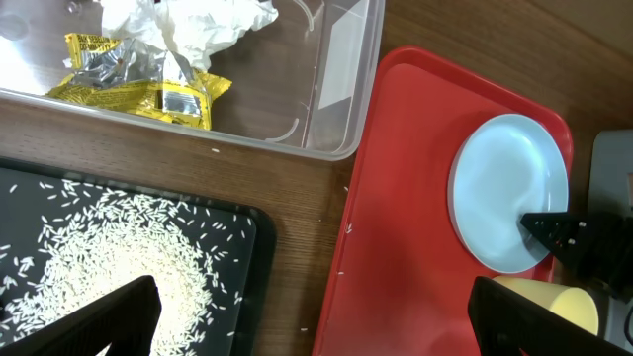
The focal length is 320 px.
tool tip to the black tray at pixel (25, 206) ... 257 millimetres.
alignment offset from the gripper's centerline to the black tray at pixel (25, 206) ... 216 millimetres left; 49 millimetres down.
